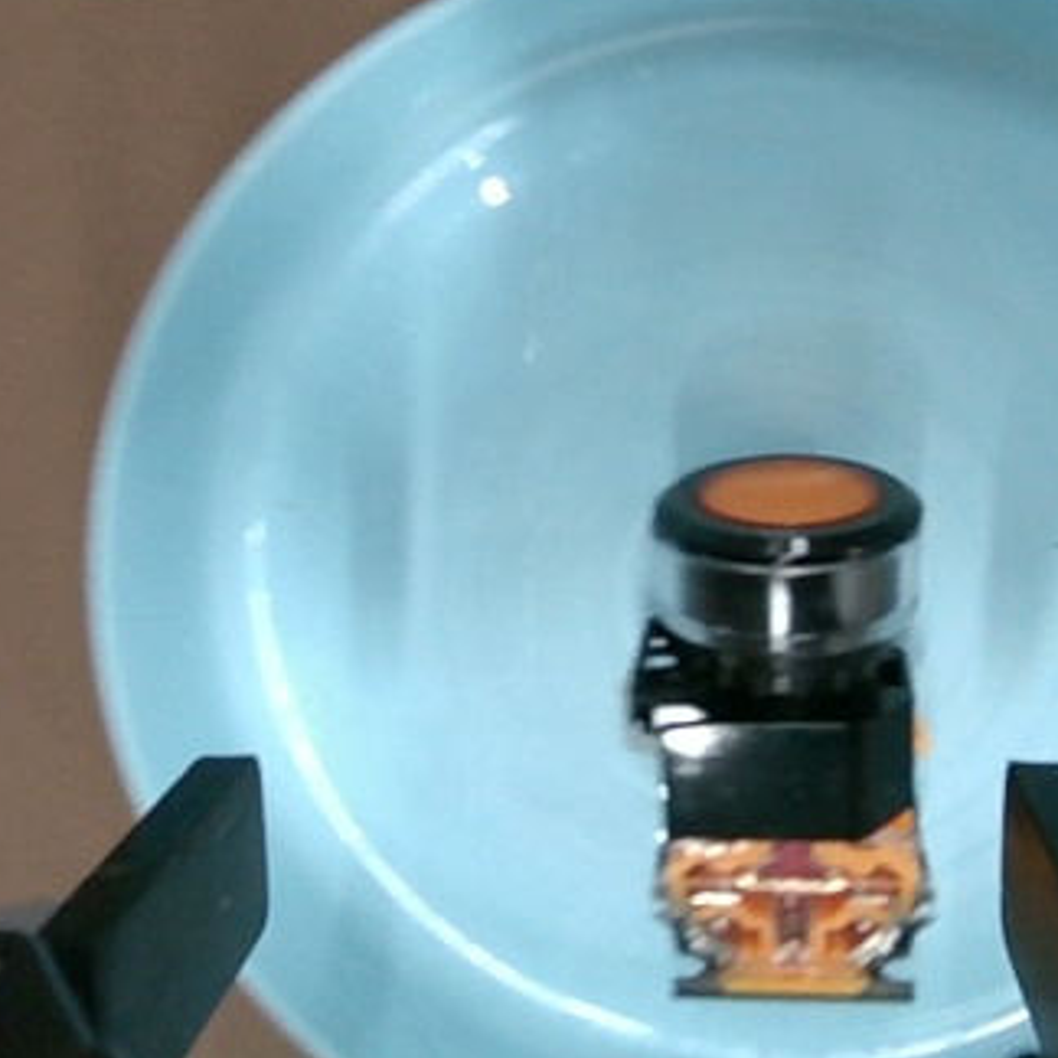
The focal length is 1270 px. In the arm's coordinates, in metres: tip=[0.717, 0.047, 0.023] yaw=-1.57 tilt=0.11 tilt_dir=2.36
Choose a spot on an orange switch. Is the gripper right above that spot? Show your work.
Orange switch: at (785, 700)
Going straight down, the gripper lands at: (655, 760)
Offset right in the image ≈ 0.020 m
Offset up in the image ≈ 0.020 m
Image right, in the arm's axes = (cos(yaw), sin(yaw)) = (cos(-1.57), sin(-1.57)) = (0.001, -1.000)
Image up, in the arm's axes = (-sin(yaw), cos(yaw)) = (1.000, 0.001)
Move = offset right × image right + offset up × image up = 0.020 × (0.001, -1.000) + 0.020 × (1.000, 0.001) = (0.020, -0.020) m
Target = tip + move = (0.717, 0.047) + (0.020, -0.020) = (0.737, 0.027) m
Length of the move = √(0.020² + (-0.020)²) = 0.028 m
Lined up (within 0.02 m)? 0.028 ≥ 0.02, so no
